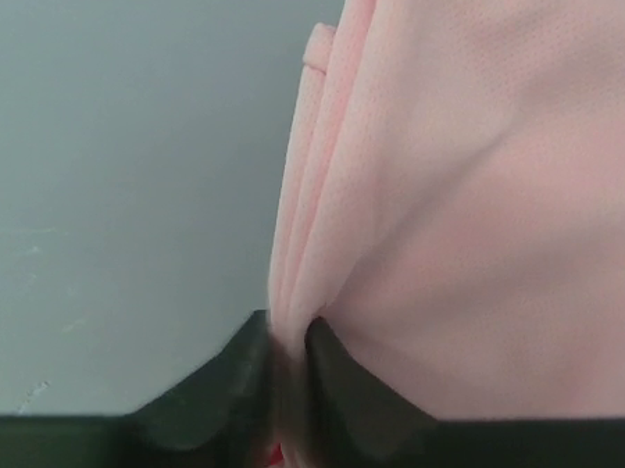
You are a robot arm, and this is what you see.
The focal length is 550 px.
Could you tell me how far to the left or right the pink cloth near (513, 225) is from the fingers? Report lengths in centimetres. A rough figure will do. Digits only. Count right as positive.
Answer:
7
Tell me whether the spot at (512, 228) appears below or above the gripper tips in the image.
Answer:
above
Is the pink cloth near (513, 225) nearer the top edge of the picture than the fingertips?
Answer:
yes
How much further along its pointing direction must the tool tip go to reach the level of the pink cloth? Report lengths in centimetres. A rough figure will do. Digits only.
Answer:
3
